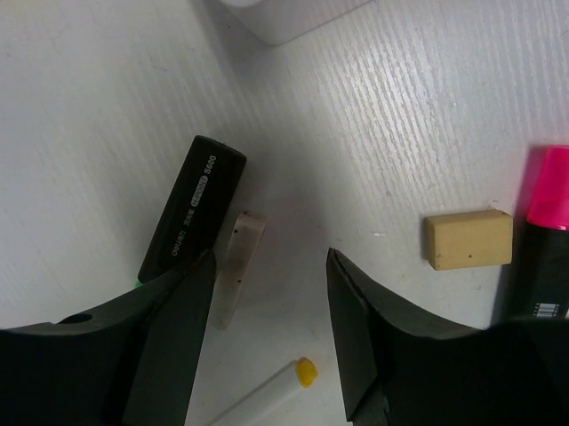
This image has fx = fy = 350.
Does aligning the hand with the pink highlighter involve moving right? yes
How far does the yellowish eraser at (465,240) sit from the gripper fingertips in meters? 0.084
